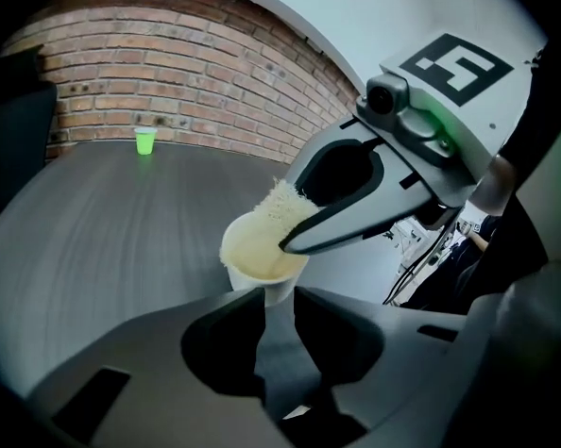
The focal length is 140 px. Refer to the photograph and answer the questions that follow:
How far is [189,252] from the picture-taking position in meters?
0.20

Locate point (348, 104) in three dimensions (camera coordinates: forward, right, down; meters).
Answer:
(0.816, 0.505, -0.896)

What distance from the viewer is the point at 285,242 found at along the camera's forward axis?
0.389 feet

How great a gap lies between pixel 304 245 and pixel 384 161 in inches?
3.67

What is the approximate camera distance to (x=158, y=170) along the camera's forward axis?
315 millimetres

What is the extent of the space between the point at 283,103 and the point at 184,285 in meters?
0.88

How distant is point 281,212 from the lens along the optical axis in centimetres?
11.9

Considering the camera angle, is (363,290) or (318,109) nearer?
(363,290)

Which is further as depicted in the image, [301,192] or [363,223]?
[301,192]

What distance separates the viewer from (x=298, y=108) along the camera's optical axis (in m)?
0.69

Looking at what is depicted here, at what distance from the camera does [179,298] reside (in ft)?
0.48

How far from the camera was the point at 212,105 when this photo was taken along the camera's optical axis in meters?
0.48

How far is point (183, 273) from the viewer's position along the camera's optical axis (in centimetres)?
17.1

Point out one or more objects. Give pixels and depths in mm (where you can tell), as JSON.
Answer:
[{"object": "green cup", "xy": [145, 141]}, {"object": "brick wall", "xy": [187, 103], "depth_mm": 419}]

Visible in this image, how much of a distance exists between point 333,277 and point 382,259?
28.2cm

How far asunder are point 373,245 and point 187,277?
0.57m

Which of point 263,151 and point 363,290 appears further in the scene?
point 263,151

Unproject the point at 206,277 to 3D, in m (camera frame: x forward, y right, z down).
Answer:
(0.182, -0.104, 0.076)
